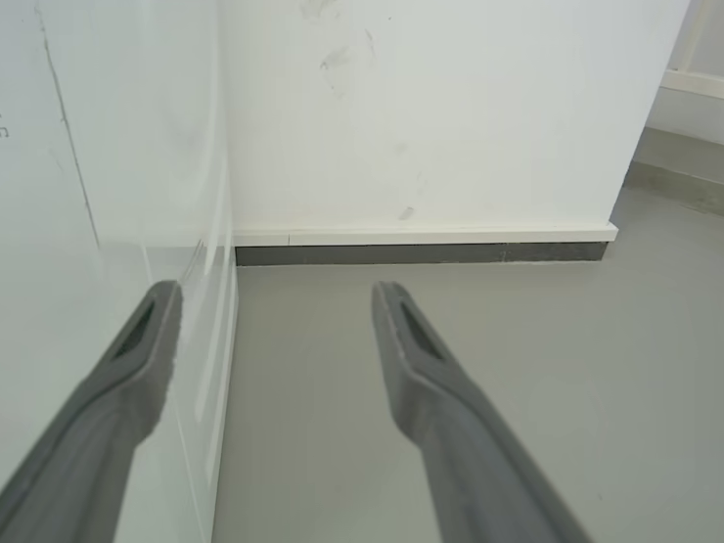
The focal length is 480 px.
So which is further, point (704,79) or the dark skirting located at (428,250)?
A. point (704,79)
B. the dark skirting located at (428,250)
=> A
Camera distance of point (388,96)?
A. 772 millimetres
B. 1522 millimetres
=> A
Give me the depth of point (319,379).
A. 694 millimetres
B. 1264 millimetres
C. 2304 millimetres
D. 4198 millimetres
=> A
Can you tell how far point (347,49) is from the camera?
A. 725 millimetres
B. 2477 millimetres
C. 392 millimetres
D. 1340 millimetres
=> A
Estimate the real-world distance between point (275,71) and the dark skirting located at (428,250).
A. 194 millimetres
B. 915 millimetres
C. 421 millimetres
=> C
